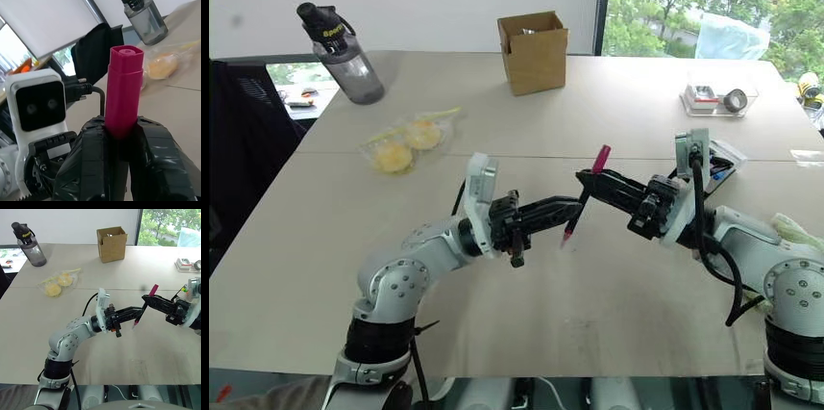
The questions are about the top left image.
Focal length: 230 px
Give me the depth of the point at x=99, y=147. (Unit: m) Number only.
0.067
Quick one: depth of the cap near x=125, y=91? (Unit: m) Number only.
0.078
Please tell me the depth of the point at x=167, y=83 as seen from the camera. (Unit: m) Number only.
0.464
